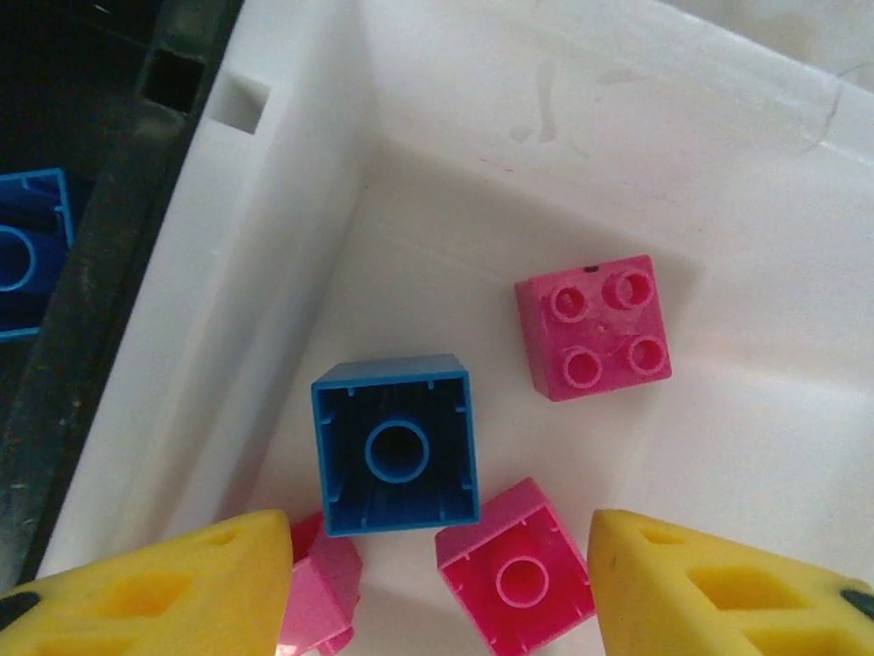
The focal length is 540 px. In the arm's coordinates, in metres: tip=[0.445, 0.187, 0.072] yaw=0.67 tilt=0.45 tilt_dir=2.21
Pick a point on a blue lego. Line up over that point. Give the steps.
Blue lego: pixel (41, 201)
Going straight down, the gripper lands at: (438, 506)
Offset right in the picture: about -0.087 m
Offset up in the picture: about 0.065 m
Picture right, in the arm's axes = (cos(yaw), sin(yaw)) = (cos(0.67), sin(0.67)) = (0.784, 0.621)
Picture up, in the arm's axes = (-sin(yaw), cos(yaw)) = (-0.621, 0.784)
Move = offset right * picture right + offset up * picture up = -0.087 * (0.784, 0.621) + 0.065 * (-0.621, 0.784) = (-0.109, -0.003) m
Goal = tip + move = (0.445, 0.187) + (-0.109, -0.003) = (0.336, 0.184) m
Length of the move = sqrt((-0.109)^2 + (-0.003)^2) = 0.109 m
Already lined up (within 0.02 m)? 0.109 >= 0.02, so no
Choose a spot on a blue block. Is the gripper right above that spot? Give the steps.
Blue block: pixel (392, 417)
Going straight down, the gripper lands at: (438, 506)
Offset right in the picture: about -0.009 m
Offset up in the picture: about 0.017 m
Picture right, in the arm's axes = (cos(yaw), sin(yaw)) = (cos(0.67), sin(0.67)) = (0.784, 0.621)
Picture up, in the arm's axes = (-sin(yaw), cos(yaw)) = (-0.621, 0.784)
Move = offset right * picture right + offset up * picture up = -0.009 * (0.784, 0.621) + 0.017 * (-0.621, 0.784) = (-0.018, 0.008) m
Goal = tip + move = (0.445, 0.187) + (-0.018, 0.008) = (0.427, 0.195) m
Length of the move = sqrt((-0.018)^2 + 0.008^2) = 0.01970 m
Lined up (within 0.02 m)? 0.01970 < 0.02, so yes
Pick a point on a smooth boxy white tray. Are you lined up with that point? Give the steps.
Smooth boxy white tray: pixel (399, 160)
Going straight down, the gripper lands at: (438, 506)
Offset right in the picture: about -0.009 m
Offset up in the picture: about 0.081 m
Picture right, in the arm's axes = (cos(yaw), sin(yaw)) = (cos(0.67), sin(0.67)) = (0.784, 0.621)
Picture up, in the arm's axes = (-sin(yaw), cos(yaw)) = (-0.621, 0.784)
Move = offset right * picture right + offset up * picture up = -0.009 * (0.784, 0.621) + 0.081 * (-0.621, 0.784) = (-0.057, 0.058) m
Goal = tip + move = (0.445, 0.187) + (-0.057, 0.058) = (0.388, 0.245) m
Length of the move = sqrt((-0.057)^2 + 0.058^2) = 0.081 m
Lined up (within 0.02 m)? 0.081 >= 0.02, so no
